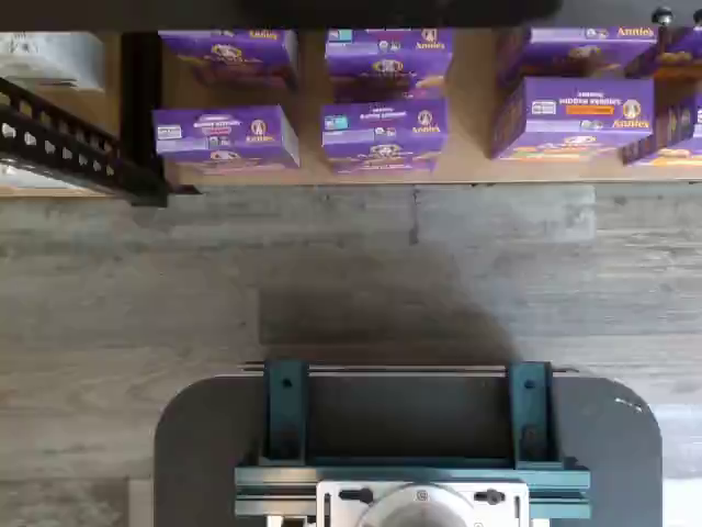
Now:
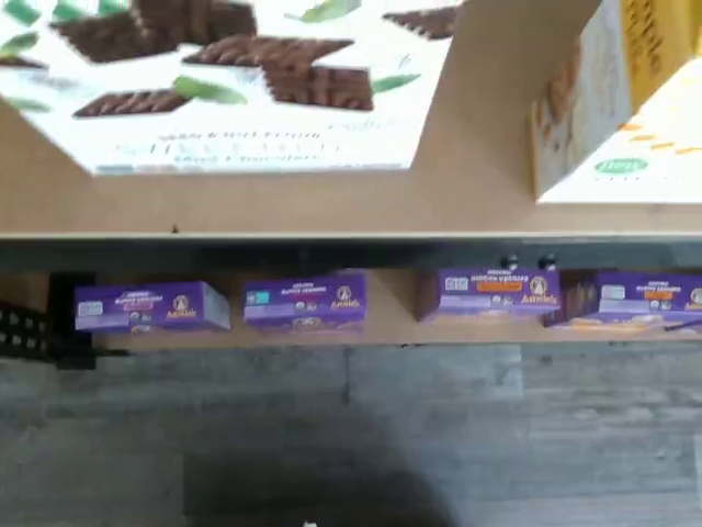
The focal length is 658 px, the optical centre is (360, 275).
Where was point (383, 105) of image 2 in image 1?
out of view
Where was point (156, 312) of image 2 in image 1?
[234, 136]
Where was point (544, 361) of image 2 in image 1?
[618, 203]
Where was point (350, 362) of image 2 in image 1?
[418, 204]
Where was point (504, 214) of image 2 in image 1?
out of view
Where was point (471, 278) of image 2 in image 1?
[559, 101]
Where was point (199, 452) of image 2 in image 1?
[271, 288]
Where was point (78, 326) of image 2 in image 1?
[159, 149]
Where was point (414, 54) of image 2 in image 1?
out of view
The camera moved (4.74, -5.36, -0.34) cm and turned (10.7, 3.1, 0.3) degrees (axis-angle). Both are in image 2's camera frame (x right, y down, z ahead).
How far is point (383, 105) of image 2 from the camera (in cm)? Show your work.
In image 1: out of view, so can't triangulate
Estimated depth ≈ 22.5 cm
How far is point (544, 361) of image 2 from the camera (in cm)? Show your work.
In image 1: (618, 203)
Lens distortion: small
Corrected for the turn = (618, 203) rotated by (-10.7, -3.1, -0.3) degrees = (577, 325)
Disparity in y = 325 - 361 = -36 px
Pixels from centre = 325 - 275 = 50 px
Depth = (focal length * move down - pixels from centre * move ahead) / disparity = (658 * (-5.36) - 50 * (-0.34)) / (-36) = (-3526.88 - (-17)) / (-36) = -3509.88 / (-36) = 97.5 cm
